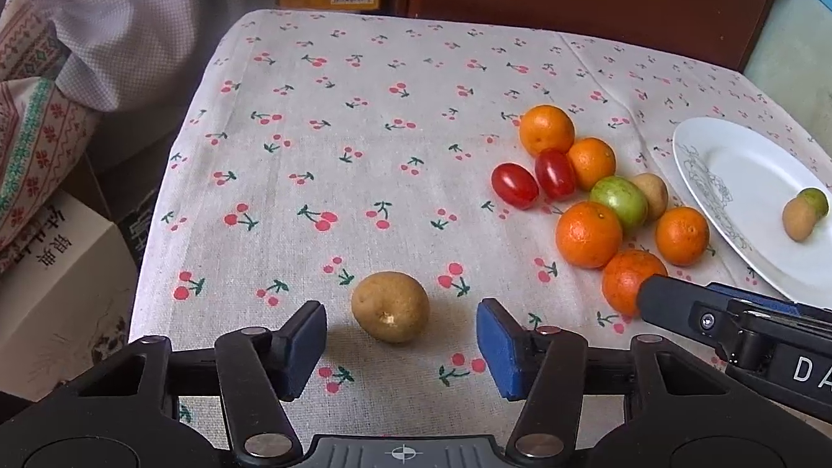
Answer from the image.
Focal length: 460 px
1. In the camera image, which way should you not move to go from the green fruit located at (613,190) toward the brown fruit located at (389,302), left or right?
right
2. To stop the green fruit located at (613,190) from being pushed sideways into the brown fruit located at (389,302), which side of the green fruit located at (613,190) should a stopper go on, right or left, as the camera sees it?
left
3. If you slide a sheet of paper down over the printed photo from its top edge, which of the green fruit located at (613,190) or the brown fruit located at (389,302) gets hidden first?
the green fruit
